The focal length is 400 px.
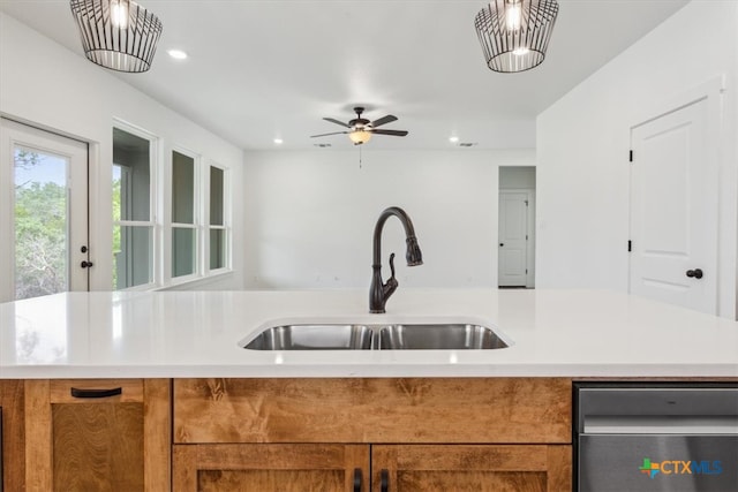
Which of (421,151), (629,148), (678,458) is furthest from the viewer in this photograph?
(421,151)

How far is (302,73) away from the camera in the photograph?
12.0 feet

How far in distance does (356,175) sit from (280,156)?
143cm

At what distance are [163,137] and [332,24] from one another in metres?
2.80

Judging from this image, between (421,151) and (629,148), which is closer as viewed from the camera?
(629,148)

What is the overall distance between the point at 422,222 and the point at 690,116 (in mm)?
4844

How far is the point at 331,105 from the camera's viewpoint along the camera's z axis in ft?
15.0

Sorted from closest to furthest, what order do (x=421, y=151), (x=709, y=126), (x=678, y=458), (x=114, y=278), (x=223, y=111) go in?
(x=678, y=458), (x=709, y=126), (x=114, y=278), (x=223, y=111), (x=421, y=151)

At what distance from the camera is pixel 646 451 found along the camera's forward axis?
2.53 ft

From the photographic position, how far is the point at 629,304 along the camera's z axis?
1.44m

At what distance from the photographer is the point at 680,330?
1046mm

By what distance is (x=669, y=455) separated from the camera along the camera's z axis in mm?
771

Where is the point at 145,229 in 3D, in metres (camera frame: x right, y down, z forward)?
(-2.47, -0.18, 4.46)

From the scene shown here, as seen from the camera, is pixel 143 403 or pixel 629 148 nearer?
pixel 143 403

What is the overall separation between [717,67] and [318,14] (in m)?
2.44

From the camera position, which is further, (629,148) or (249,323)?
(629,148)

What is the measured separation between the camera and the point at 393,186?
7242 millimetres

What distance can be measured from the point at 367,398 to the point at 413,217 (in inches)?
255

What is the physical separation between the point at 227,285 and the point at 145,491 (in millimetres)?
6149

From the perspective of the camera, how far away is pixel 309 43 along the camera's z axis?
10.1 feet

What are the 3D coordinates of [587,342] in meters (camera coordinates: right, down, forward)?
(0.50, 0.22, 0.92)

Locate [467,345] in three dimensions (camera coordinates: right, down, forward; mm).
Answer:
(321, 323, 1310)

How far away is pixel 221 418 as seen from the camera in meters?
0.81
